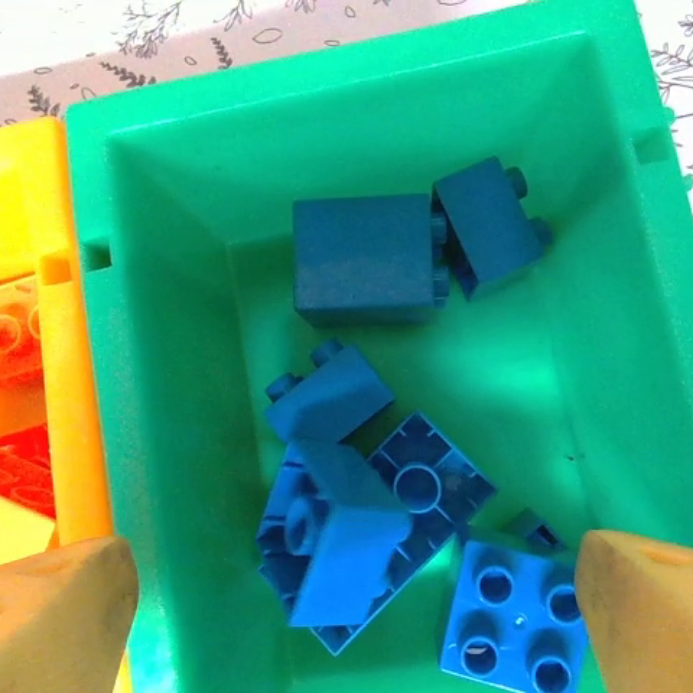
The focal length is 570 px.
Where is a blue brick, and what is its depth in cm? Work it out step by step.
Position in the image: (368, 266)
Endpoints: (294, 263), (438, 257)
Size in pixels = √((438 - 294)² + (263 - 257)²) = 144 px
Real size ≈ 4.0 cm
Depth = focal length × real size / size in pixels = 570 × 4.0 / 144 = 15.8 cm
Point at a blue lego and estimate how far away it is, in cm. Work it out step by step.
Position in the image: (334, 526)
Endpoints: (297, 626), (360, 457)
Size in pixels = √((360 - 297)² + (626 - 457)²) = 180 px
Real size ≈ 4.4 cm
Depth = focal length × real size / size in pixels = 570 × 4.4 / 180 = 13.9 cm
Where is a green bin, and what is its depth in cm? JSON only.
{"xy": [581, 383], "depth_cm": 15.7}
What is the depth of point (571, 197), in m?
0.138
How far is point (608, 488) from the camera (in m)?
0.151
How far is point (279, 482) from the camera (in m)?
0.148
